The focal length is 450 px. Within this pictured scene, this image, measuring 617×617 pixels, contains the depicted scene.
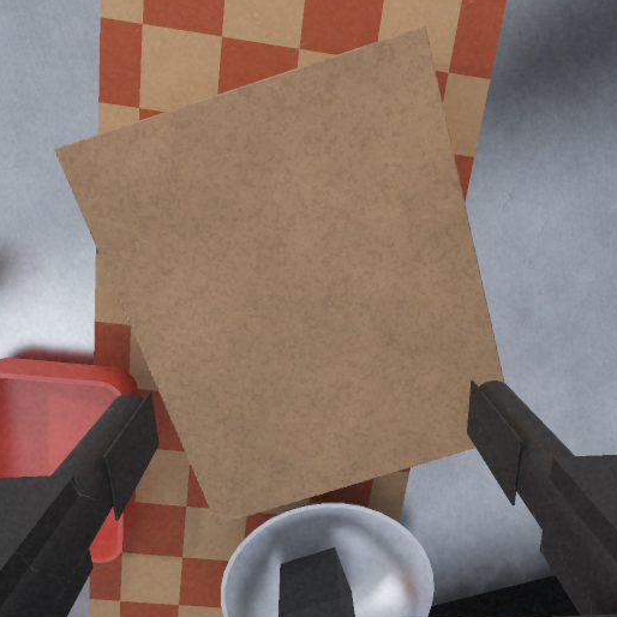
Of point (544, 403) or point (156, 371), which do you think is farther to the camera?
point (544, 403)

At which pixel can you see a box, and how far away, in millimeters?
(298, 274), 234 millimeters

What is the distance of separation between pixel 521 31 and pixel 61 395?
36.3 cm

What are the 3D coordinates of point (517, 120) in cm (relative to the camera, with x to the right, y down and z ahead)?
(12.7, -11.4, 27.0)

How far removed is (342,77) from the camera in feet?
0.694

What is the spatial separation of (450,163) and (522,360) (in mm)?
158

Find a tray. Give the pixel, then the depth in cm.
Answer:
[47,425], 30.3 cm

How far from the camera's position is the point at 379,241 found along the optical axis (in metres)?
0.231

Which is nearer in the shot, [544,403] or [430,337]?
[430,337]

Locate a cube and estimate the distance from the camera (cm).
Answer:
[315, 592], 30.1 cm

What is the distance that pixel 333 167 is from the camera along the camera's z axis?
0.221 meters

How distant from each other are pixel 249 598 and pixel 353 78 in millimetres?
348

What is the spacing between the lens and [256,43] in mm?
254

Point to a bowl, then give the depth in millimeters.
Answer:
(363,553), 336 millimeters

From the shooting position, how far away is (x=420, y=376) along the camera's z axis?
250 millimetres

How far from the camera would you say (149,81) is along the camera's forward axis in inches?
10.11

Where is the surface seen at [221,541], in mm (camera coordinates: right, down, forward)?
(-64, 173, 334)

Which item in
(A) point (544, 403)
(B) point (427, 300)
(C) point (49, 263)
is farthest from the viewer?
(A) point (544, 403)

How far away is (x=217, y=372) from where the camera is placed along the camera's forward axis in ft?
0.806

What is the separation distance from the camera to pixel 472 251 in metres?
0.234

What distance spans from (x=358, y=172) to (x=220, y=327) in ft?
0.352
